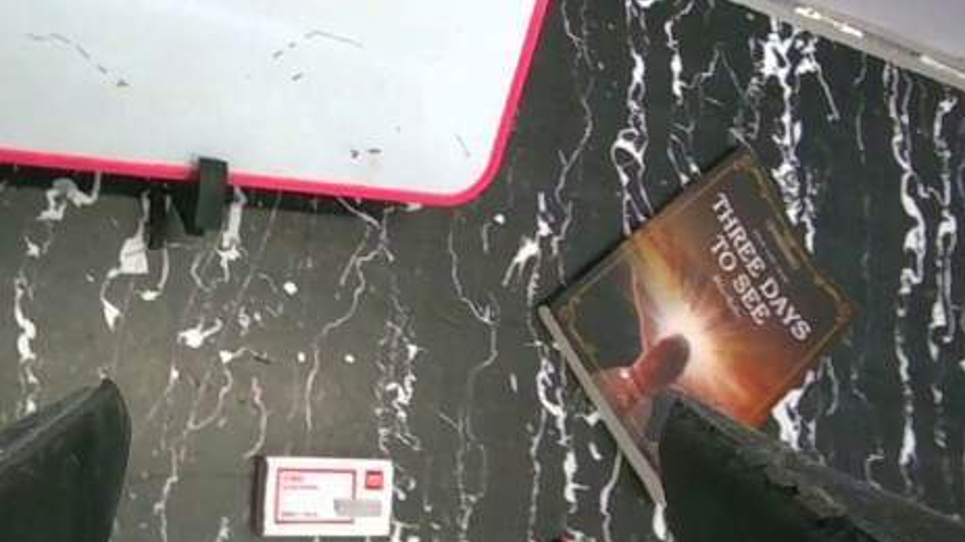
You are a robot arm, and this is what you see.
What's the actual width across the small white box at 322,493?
1.5 inches
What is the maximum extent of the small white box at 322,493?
2.8 inches
